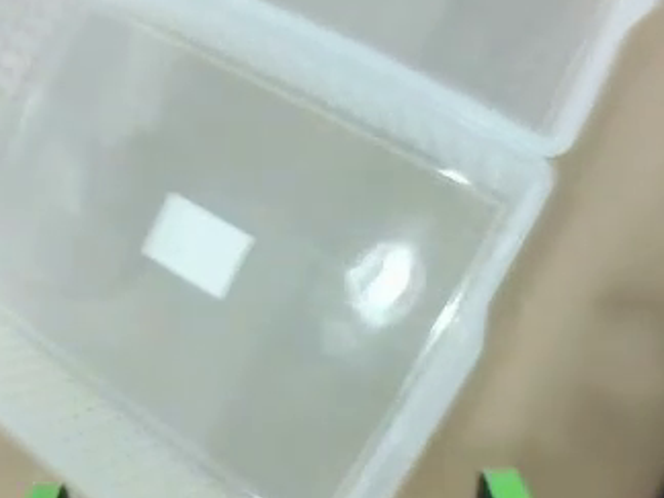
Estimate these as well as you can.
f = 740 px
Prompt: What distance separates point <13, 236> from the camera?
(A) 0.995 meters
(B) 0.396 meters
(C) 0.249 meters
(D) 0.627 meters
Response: B

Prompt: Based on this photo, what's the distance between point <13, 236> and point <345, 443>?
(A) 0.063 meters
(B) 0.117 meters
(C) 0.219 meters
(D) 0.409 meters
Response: C

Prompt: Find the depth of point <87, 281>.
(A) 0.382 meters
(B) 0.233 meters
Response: A

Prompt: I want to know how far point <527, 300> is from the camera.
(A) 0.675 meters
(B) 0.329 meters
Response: B

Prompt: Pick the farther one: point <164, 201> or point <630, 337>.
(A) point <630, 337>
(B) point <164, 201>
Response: B

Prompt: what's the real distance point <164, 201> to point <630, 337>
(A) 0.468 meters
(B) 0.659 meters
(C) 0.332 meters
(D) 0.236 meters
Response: D

